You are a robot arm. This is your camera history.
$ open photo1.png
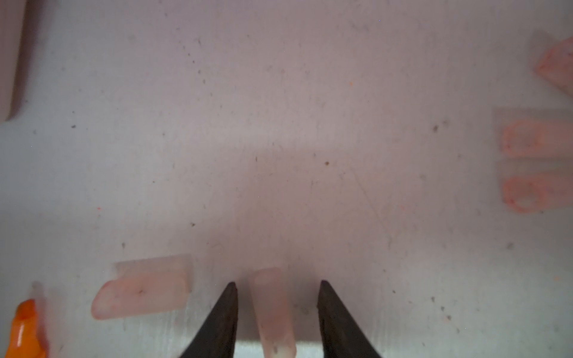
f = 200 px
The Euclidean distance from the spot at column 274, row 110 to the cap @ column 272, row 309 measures 3.6 inches.
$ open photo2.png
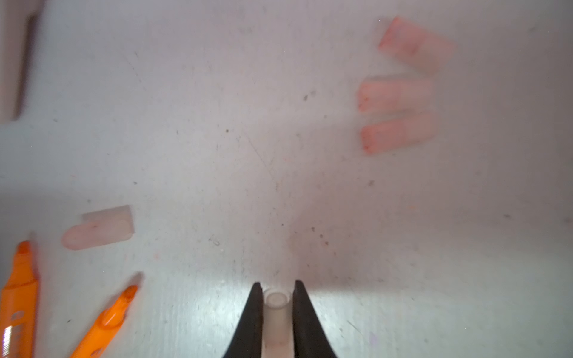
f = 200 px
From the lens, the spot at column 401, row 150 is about 4.7 inches away.
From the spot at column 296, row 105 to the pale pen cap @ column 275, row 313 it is 4.2 inches.
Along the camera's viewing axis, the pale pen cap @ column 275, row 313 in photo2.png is 3.6 inches out.
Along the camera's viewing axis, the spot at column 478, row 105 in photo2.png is 4.6 inches out.
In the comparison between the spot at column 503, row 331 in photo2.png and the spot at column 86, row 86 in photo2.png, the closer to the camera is the spot at column 503, row 331 in photo2.png.
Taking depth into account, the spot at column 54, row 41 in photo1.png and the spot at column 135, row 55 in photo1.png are 1.6 inches apart.
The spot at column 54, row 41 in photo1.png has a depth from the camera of 3.8 inches.
